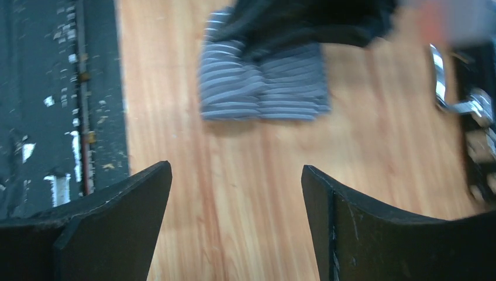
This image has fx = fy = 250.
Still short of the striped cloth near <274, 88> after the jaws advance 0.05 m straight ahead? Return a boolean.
True

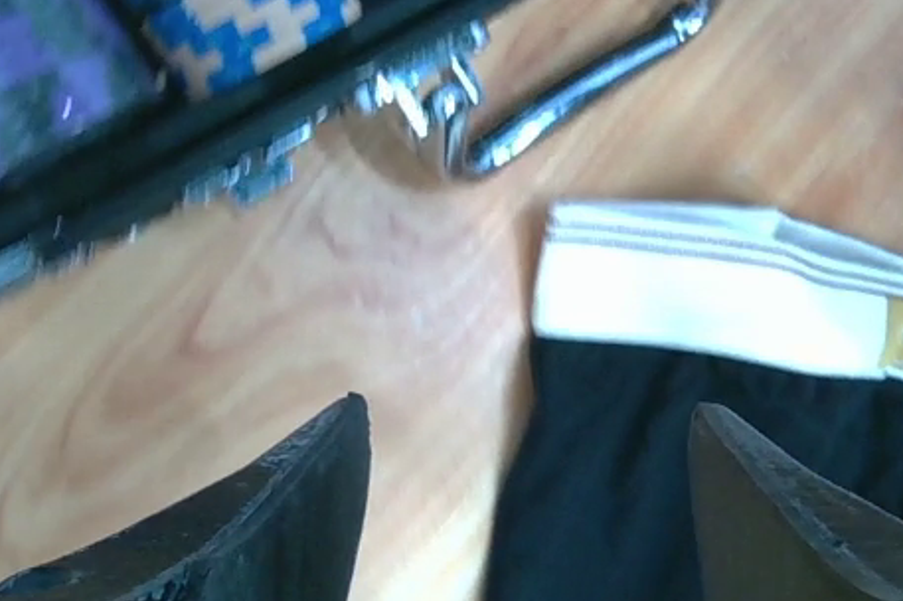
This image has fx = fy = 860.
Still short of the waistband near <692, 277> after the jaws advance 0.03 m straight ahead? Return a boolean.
True

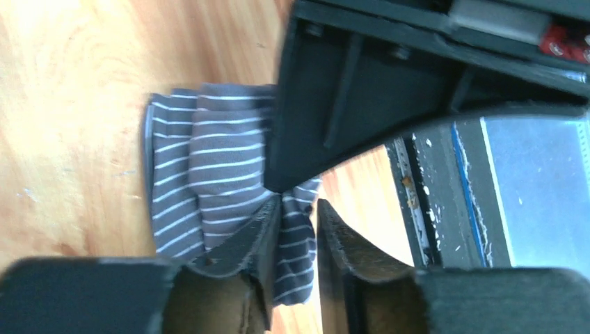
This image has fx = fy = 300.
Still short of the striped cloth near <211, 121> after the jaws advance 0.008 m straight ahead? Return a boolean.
True

